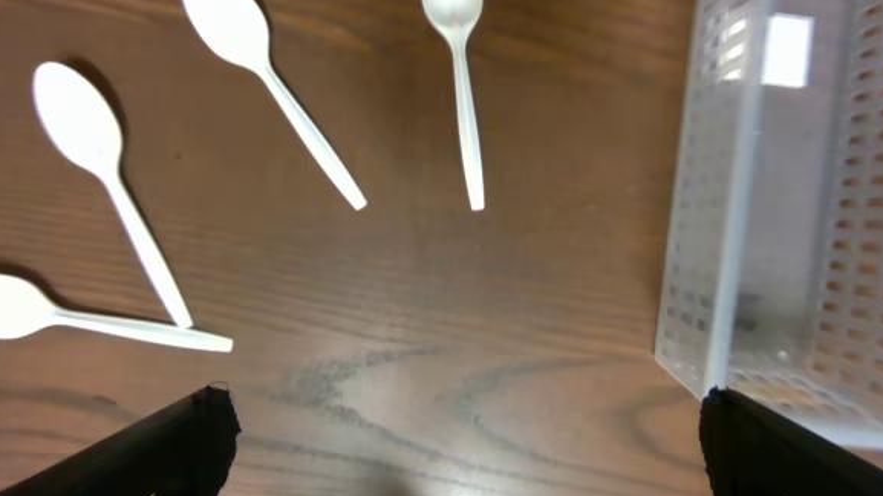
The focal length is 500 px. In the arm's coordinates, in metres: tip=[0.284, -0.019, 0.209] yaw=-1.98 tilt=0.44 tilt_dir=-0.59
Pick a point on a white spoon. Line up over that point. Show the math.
White spoon: at (11, 310)
Spot straight below the gripper: (432, 284)
Gap right in the picture ≈ -0.248 m
Gap up in the picture ≈ -0.014 m
Picture right, in the arm's axes = (cos(yaw), sin(yaw)) = (cos(-1.98), sin(-1.98)) = (-0.398, -0.917)
Picture up, in the arm's axes = (-sin(yaw), cos(yaw)) = (0.917, -0.398)
Move = gap right × picture right + gap up × picture up = -0.248 × (-0.398, -0.917) + (-0.014) × (0.917, -0.398) = (0.086, 0.233) m
Goal = tip + move = (0.284, -0.019) + (0.086, 0.233) = (0.370, 0.214) m
Distance to move = √(0.086² + 0.233²) = 0.248 m
Lined up already (within 0.02 m)? 0.248 ≥ 0.02, so no
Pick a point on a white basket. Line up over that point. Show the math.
White basket: at (804, 302)
Spot straight below the gripper: (432, 284)
Gap right in the picture ≈ 0.247 m
Gap up in the picture ≈ -0.013 m
Picture right, in the arm's axes = (cos(yaw), sin(yaw)) = (cos(-1.98), sin(-1.98)) = (-0.398, -0.917)
Picture up, in the arm's axes = (-sin(yaw), cos(yaw)) = (0.917, -0.398)
Move = gap right × picture right + gap up × picture up = 0.247 × (-0.398, -0.917) + (-0.013) × (0.917, -0.398) = (-0.110, -0.221) m
Goal = tip + move = (0.284, -0.019) + (-0.110, -0.221) = (0.174, -0.240) m
Distance to move = √((-0.110)² + (-0.221)²) = 0.247 m
Lined up already (within 0.02 m)? 0.247 ≥ 0.02, so no
